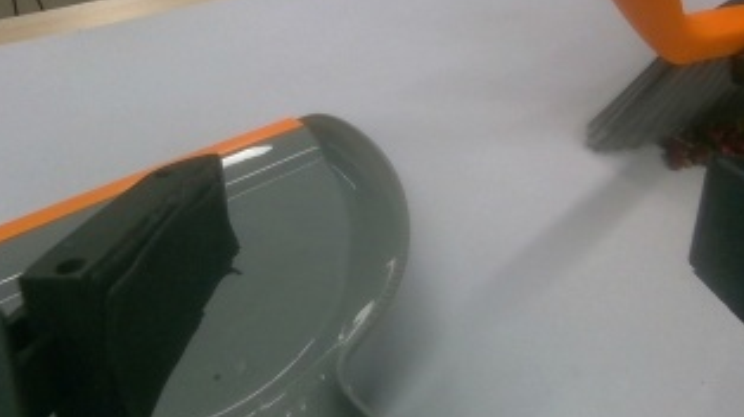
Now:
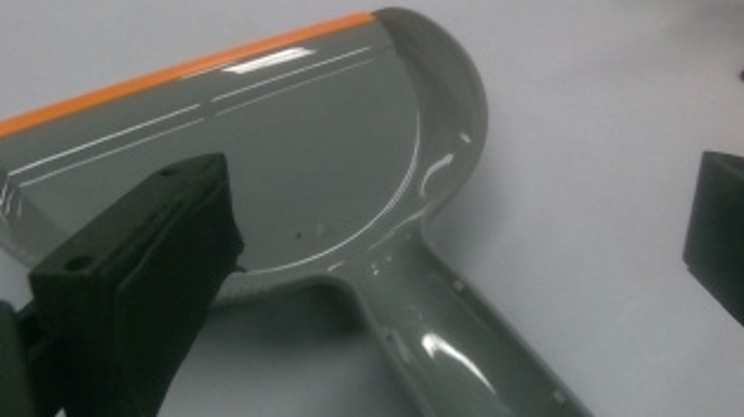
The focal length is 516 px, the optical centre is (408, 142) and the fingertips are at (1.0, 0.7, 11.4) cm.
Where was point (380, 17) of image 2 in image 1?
[307, 123]
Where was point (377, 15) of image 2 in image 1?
[304, 121]
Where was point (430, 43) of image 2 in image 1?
[355, 150]
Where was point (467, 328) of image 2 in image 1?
out of view
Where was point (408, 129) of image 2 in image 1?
[337, 243]
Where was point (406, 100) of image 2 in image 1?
[335, 211]
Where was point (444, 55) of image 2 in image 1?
[369, 163]
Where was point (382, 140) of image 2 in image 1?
[310, 259]
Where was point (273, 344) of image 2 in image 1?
out of view
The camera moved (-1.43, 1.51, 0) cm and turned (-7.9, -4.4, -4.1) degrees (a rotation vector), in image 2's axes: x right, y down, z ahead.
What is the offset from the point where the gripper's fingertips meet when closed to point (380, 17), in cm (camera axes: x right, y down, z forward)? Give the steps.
In image 1: (307, 123)
Lens distortion: small
With the camera's turn undone = (307, 123) rotated by (7.9, 4.4, 4.1) degrees = (351, 46)
Shift in x = 351 - 380 = -29 px
Pixels from centre = 351 - 408 = -57 px
Depth = (focal length * move right - pixels from centre * move ahead) / shift = (516 * (-1.43) - (-57) * 0) / (-29) = (-737.88 - 0) / (-29) = -737.88 / (-29) = 25.4 cm
Right of the camera = (x - centre x) * depth / focal length = (380 - 408) * 25.4 / 516 = -1.4 cm
Down from the camera = (y - centre y) * depth / focal length = (17 - 142) * 25.4 / 516 = -6.2 cm
Offset = (right, down, depth) - fingertips = (-1.4, -6.2, 25.4) - (1.0, 0.7, 11.4) = (-2.4, -6.9, 14.0) cm
If I closed now, would that point be between the fingertips? no
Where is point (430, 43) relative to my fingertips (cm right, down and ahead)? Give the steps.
In image 1: (355, 150)
Lens distortion: small
With the camera's turn undone = (355, 150) rotated by (7.9, 4.4, 4.1) degrees = (397, 76)
Shift in x = 397 - 430 = -33 px
Pixels from centre = 397 - 408 = -11 px
Depth = (focal length * move right - pixels from centre * move ahead) / shift = (516 * (-1.43) - (-11) * 0) / (-33) = (-737.88 - 0) / (-33) = -737.88 / (-33) = 22.4 cm
Right of the camera = (x - centre x) * depth / focal length = (430 - 408) * 22.4 / 516 = 1.0 cm
Down from the camera = (y - centre y) * depth / focal length = (43 - 142) * 22.4 / 516 = -4.3 cm
Offset = (right, down, depth) - fingertips = (1.0, -4.3, 22.4) - (1.0, 0.7, 11.4) = (0.0, -5.0, 11.0) cm
If I closed now, would that point be between the fingertips? no
